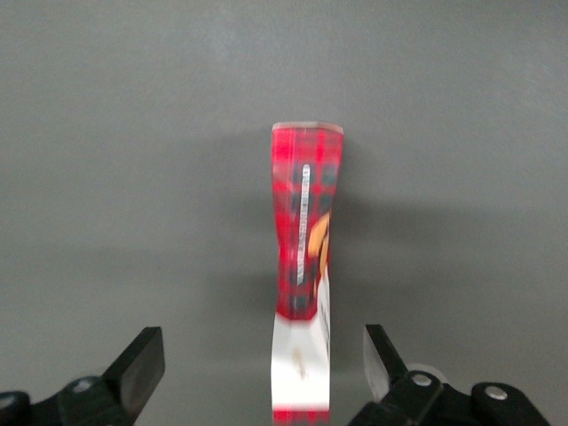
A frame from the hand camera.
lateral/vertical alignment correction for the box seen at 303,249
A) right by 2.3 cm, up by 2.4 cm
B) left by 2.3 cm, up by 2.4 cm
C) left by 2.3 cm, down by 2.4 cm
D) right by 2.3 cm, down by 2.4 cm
A
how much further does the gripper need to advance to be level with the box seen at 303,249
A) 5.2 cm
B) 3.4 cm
A
